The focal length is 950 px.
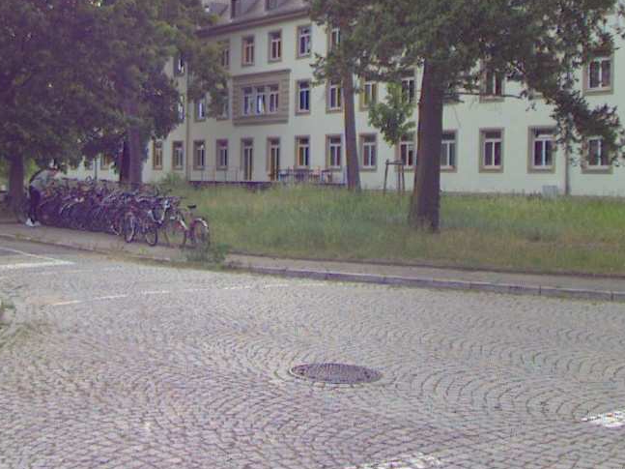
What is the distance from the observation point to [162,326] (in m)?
9.49

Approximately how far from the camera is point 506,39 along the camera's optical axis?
17.2 m

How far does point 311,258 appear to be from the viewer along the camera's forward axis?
1618cm

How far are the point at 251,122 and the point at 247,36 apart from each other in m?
5.72

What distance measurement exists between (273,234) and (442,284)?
5.93m

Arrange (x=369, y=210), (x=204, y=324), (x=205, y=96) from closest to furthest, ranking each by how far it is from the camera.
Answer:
(x=204, y=324), (x=369, y=210), (x=205, y=96)

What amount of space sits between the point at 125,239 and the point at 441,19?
25.8 feet

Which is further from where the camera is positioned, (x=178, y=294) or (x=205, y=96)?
(x=205, y=96)

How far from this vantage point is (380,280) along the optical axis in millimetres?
13737

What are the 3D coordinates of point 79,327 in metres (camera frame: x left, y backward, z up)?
(2.33, -9.35, -0.90)

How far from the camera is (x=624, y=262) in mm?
16389

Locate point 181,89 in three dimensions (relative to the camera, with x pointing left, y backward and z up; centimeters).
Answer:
(1018, -7227, 1067)

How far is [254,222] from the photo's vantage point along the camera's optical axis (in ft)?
68.8

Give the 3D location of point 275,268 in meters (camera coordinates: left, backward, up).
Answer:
(0.63, -15.40, -0.52)

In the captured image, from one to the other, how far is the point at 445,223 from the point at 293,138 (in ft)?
134

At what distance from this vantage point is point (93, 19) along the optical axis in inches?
1043

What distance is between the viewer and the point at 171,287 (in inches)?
482

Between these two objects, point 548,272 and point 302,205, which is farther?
point 302,205

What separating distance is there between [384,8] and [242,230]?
5602 millimetres

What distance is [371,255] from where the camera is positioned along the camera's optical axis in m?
16.9

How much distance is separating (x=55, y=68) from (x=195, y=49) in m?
31.4

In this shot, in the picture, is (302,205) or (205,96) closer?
(302,205)

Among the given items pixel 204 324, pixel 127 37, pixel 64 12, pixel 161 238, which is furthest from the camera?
pixel 127 37
